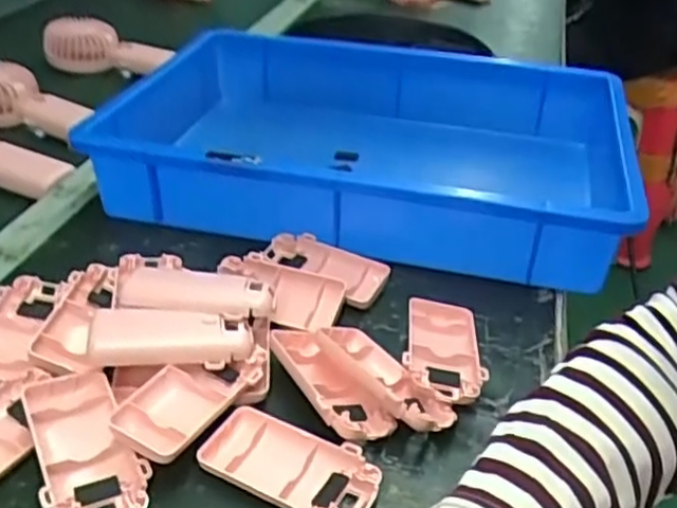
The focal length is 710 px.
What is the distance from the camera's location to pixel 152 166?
54.9 centimetres

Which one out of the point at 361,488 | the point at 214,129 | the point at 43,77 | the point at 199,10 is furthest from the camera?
the point at 199,10

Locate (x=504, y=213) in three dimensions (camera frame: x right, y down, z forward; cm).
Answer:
(11.5, -2.8, 48.9)

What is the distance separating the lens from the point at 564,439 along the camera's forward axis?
0.294 metres

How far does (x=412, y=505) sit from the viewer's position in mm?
376

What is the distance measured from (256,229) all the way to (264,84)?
0.790 ft

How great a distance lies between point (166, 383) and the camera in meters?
0.414

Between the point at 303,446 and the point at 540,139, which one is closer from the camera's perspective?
the point at 303,446

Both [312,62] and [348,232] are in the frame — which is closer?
[348,232]

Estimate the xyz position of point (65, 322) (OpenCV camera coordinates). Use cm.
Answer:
(-17.7, 4.4, 46.4)

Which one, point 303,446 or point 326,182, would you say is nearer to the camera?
point 303,446

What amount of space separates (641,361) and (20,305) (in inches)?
15.51

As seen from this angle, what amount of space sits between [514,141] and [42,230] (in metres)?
0.474

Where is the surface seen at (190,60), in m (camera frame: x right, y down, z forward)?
(-0.155, -0.204, 0.751)

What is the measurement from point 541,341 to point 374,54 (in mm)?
403

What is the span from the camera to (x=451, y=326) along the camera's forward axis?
1.597ft

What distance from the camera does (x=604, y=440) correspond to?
0.291m

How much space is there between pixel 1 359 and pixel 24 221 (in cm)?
17.1

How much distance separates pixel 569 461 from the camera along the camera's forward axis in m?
0.288

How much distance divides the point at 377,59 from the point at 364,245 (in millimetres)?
294

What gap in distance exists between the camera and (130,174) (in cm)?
55.8

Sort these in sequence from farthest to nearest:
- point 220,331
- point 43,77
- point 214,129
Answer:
point 43,77, point 214,129, point 220,331

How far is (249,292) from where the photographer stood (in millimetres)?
452
